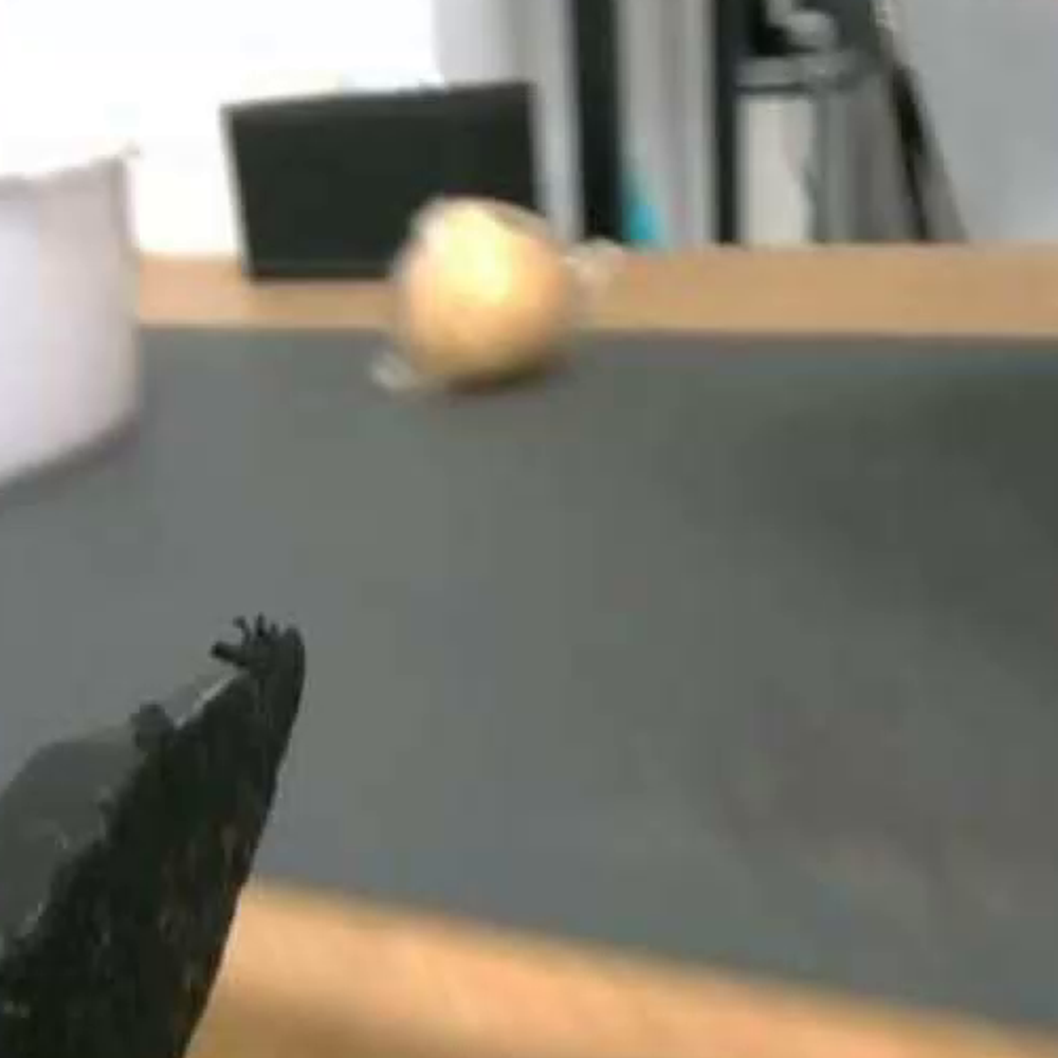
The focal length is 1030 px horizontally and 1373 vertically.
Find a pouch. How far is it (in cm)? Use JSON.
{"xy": [481, 299], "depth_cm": 46.7}
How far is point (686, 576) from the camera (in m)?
0.324
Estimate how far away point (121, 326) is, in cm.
45.3
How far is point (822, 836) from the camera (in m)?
0.223
